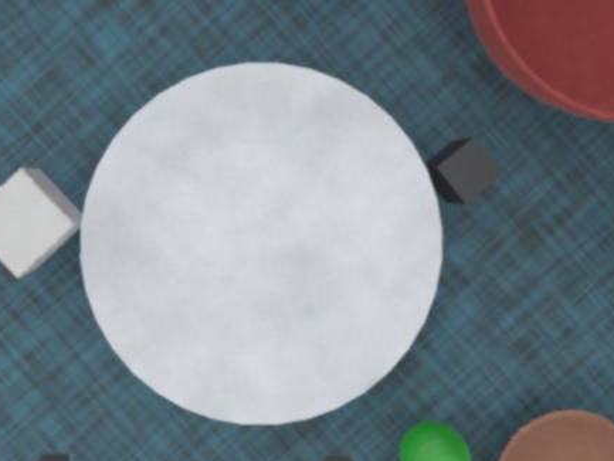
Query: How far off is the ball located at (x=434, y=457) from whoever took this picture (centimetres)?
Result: Maybe 40.1 cm.
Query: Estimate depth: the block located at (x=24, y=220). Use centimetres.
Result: The depth is 33.5 cm.
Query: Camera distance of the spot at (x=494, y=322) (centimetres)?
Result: 44.4 cm.
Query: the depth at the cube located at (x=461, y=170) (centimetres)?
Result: Approximately 40.0 cm.
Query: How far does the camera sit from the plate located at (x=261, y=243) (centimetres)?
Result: Close to 40.6 cm.
